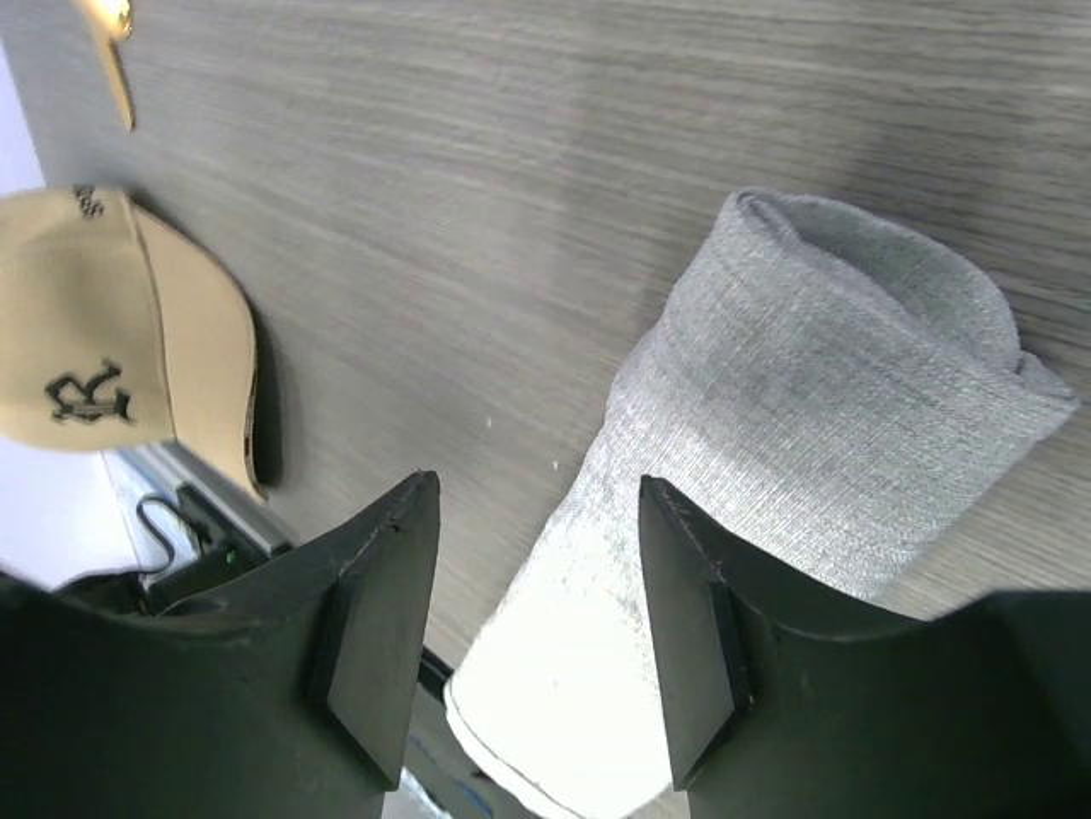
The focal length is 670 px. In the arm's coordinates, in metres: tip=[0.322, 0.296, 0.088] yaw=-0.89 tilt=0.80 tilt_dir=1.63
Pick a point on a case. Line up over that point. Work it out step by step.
Case: at (802, 444)
Where the gripper would land: (641, 424)
Gap right in the picture ≈ 0.043 m
Gap up in the picture ≈ 0.008 m, after correcting for the viewing angle (in raw pixels, the point is below the landing spot)
Picture right, in the arm's axes = (cos(yaw), sin(yaw)) = (cos(-0.89), sin(-0.89)) = (0.629, -0.777)
Picture up, in the arm's axes = (-sin(yaw), cos(yaw)) = (0.777, 0.629)
Move = gap right * picture right + gap up * picture up = 0.043 * (0.629, -0.777) + 0.008 * (0.777, 0.629) = (0.033, -0.028) m
New position = tip + move = (0.322, 0.296) + (0.033, -0.028) = (0.355, 0.268) m
Distance to move = sqrt(0.033^2 + (-0.028)^2) = 0.043 m
Already lined up (within 0.02 m)? 0.043 >= 0.02, so no
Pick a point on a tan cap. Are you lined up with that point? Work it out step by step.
Tan cap: at (103, 342)
Where the gripper would land: (641, 424)
Gap right in the picture ≈ -0.338 m
Gap up in the picture ≈ -0.048 m, after correcting for the viewing angle (in raw pixels, the point is above the landing spot)
Picture right, in the arm's axes = (cos(yaw), sin(yaw)) = (cos(-0.89), sin(-0.89)) = (0.629, -0.777)
Picture up, in the arm's axes = (-sin(yaw), cos(yaw)) = (0.777, 0.629)
Move = gap right * picture right + gap up * picture up = -0.338 * (0.629, -0.777) + (-0.048) * (0.777, 0.629) = (-0.250, 0.232) m
New position = tip + move = (0.322, 0.296) + (-0.250, 0.232) = (0.072, 0.528) m
Distance to move = sqrt((-0.250)^2 + 0.232^2) = 0.341 m
Lined up (within 0.02 m)? 0.341 >= 0.02, so no
